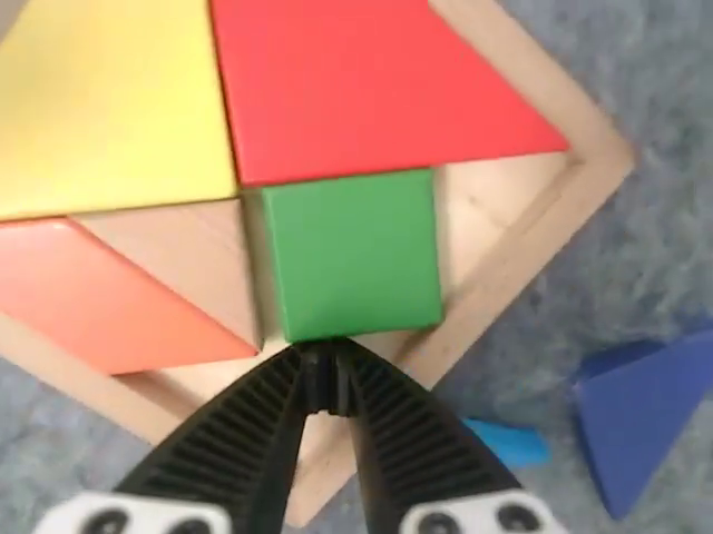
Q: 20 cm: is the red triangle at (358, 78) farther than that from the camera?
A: nope
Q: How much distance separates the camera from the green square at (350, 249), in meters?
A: The camera is 0.109 m from the green square at (350, 249).
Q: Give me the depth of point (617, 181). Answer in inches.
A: About 4.4 in from the camera.
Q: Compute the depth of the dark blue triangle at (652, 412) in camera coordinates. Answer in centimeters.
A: Close to 12.6 cm.
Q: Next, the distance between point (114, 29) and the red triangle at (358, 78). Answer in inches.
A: Roughly 1.8 in.
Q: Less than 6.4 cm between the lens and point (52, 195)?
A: nope
